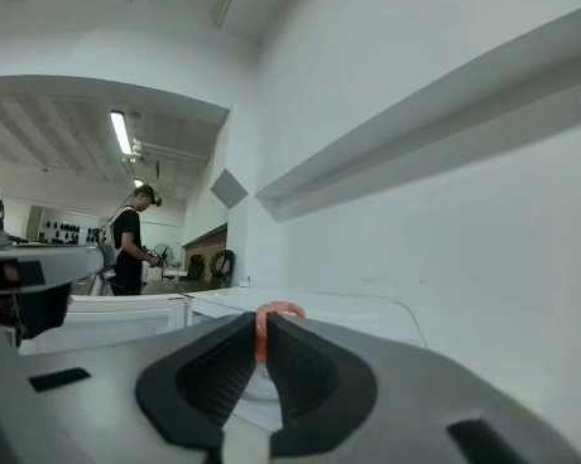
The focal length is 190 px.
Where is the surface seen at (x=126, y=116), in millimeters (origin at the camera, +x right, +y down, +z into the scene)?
(-2450, -1779, 1955)

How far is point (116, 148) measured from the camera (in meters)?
2.817

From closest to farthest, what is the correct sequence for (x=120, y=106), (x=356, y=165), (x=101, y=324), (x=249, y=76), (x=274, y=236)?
1. (x=101, y=324)
2. (x=356, y=165)
3. (x=274, y=236)
4. (x=249, y=76)
5. (x=120, y=106)

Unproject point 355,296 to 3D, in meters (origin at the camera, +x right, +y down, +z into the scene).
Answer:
(0.230, 0.227, 0.651)

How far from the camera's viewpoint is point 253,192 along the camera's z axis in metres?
1.063

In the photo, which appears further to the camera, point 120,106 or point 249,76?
point 120,106

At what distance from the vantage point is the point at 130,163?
281.4 cm

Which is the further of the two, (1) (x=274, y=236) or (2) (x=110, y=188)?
(2) (x=110, y=188)

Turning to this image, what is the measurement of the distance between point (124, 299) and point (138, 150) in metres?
3.438

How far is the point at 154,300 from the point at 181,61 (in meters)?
1.583

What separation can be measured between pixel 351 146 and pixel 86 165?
6405 mm

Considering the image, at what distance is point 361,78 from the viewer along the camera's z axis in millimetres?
479

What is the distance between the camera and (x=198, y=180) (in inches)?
139.91

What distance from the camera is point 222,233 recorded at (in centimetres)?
214.1

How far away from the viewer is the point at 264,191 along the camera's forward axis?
3.307 feet

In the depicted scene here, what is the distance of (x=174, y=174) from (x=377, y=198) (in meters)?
4.646

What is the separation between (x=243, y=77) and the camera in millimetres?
1214

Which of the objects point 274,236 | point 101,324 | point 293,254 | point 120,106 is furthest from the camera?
point 120,106

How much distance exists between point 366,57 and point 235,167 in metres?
0.821

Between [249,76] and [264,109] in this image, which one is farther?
[249,76]

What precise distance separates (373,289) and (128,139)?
3594 millimetres

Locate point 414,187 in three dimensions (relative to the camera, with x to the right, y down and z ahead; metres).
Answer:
(0.367, -0.125, 0.513)

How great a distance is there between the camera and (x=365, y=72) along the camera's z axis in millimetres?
465
